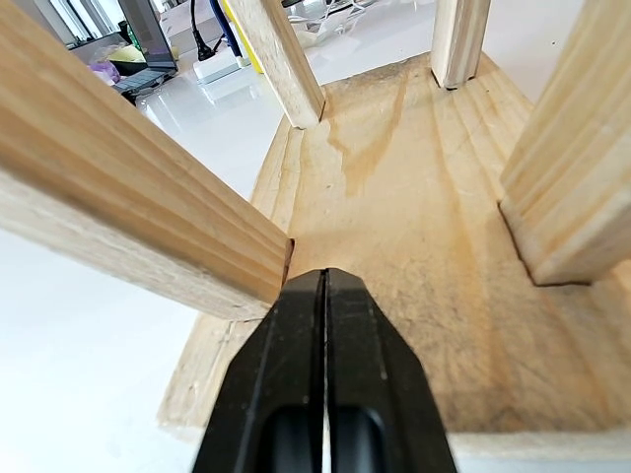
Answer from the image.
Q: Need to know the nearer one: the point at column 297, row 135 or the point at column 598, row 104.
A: The point at column 598, row 104 is in front.
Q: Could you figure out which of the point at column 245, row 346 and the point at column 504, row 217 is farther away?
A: That's the point at column 504, row 217.
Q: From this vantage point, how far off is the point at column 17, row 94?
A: Roughly 72 millimetres from the viewpoint.
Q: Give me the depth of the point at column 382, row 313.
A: It's 69 millimetres away.
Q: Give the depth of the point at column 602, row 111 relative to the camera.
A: Roughly 76 millimetres from the viewpoint.
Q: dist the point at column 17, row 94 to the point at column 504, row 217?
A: roughly 150 millimetres
